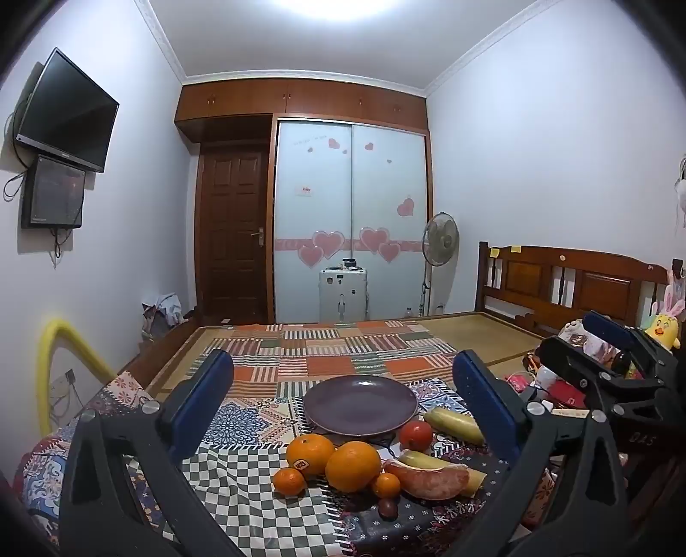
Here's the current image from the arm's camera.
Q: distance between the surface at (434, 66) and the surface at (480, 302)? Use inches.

The distance is about 85.6 in.

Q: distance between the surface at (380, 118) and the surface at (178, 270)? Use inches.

The distance is about 100.8 in.

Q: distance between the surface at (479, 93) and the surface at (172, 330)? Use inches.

The distance is about 100.5 in.

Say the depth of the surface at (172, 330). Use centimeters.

It's about 97.0 cm away.

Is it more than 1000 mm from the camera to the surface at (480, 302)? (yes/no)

Yes.

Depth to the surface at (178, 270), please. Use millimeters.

Depth: 2352 mm.

